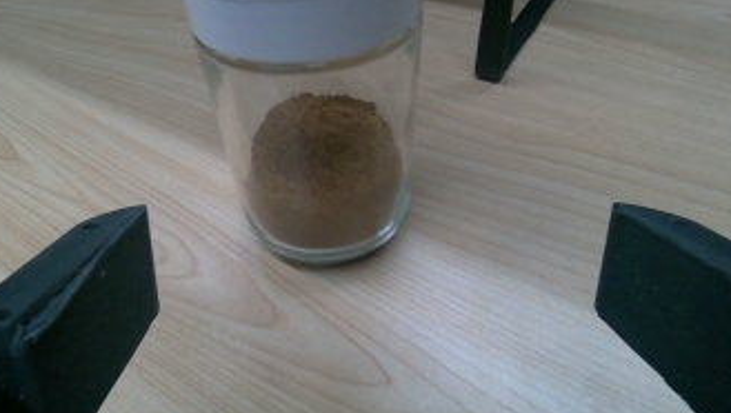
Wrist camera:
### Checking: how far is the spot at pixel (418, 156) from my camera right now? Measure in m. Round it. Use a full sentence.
The range from the camera to the spot at pixel (418, 156) is 0.23 m.

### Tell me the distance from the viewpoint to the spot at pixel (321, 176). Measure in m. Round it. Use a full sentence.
The camera sees the spot at pixel (321, 176) at a depth of 0.16 m.

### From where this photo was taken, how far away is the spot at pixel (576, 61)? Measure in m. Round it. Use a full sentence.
The camera is separated from the spot at pixel (576, 61) by 0.29 m.

